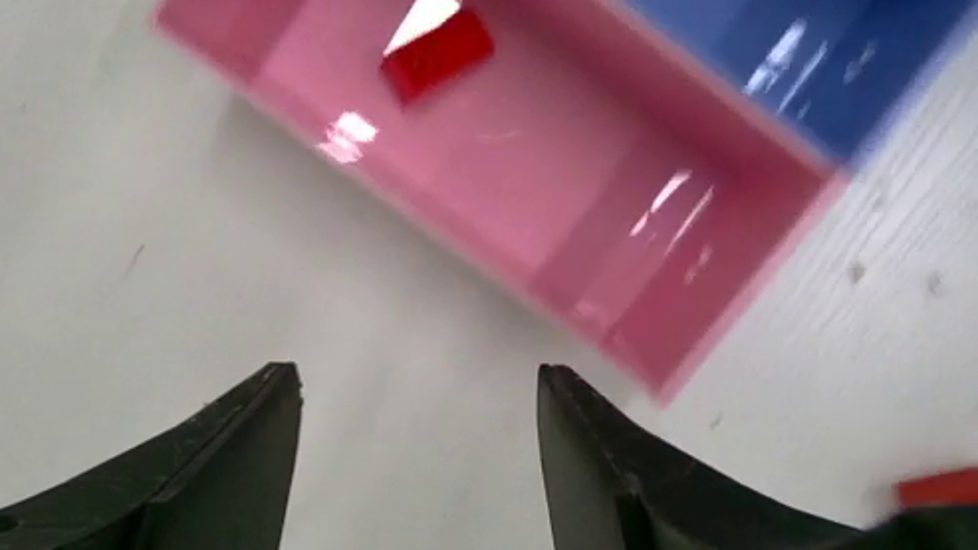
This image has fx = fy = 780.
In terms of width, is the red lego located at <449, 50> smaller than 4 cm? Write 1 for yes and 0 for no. 1
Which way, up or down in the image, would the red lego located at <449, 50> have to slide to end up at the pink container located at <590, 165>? down
